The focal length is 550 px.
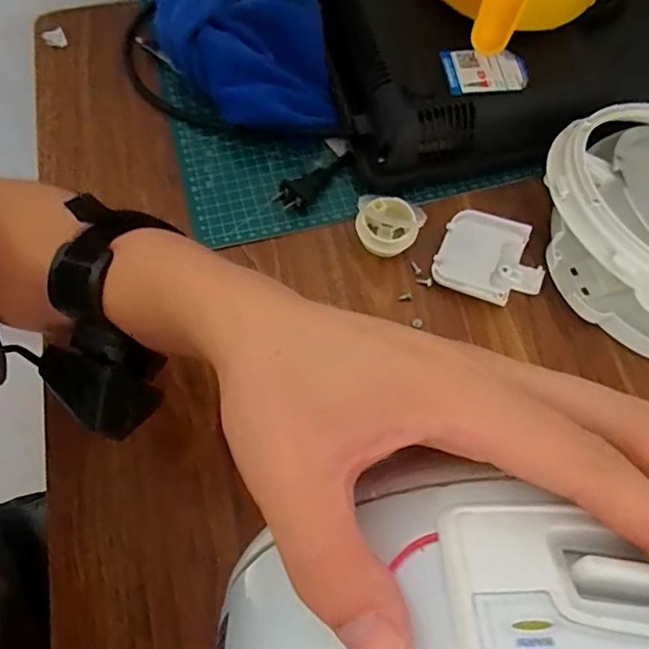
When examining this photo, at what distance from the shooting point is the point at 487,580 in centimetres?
14.3

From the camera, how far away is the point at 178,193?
450 millimetres

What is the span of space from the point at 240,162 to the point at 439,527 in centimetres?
37.2

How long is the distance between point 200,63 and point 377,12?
0.611ft

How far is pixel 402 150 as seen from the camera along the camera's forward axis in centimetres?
43.8

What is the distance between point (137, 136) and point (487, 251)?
31.0 cm

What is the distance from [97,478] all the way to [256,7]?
0.378 metres

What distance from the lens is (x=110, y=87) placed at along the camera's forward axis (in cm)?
50.5

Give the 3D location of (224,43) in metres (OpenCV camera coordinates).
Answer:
(-0.080, -0.225, 0.438)

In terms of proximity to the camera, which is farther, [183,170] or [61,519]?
[183,170]

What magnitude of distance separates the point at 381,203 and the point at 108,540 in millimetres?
304

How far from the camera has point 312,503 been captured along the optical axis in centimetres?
14.4

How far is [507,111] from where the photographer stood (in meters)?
0.439

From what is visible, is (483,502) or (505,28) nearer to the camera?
(483,502)

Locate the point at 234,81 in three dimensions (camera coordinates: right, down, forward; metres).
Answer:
(-0.073, -0.197, 0.443)

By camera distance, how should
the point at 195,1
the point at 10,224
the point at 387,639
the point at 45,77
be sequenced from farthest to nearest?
the point at 45,77
the point at 195,1
the point at 10,224
the point at 387,639

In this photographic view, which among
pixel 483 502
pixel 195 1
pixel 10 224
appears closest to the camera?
pixel 483 502

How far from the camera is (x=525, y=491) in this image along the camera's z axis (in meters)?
0.162

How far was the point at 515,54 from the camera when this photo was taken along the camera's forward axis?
17.09 inches

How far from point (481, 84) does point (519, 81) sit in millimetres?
28

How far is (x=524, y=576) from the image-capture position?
142 millimetres

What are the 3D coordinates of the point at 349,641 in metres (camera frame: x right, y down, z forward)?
(0.006, 0.078, 0.135)

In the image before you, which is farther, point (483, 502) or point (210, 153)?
point (210, 153)
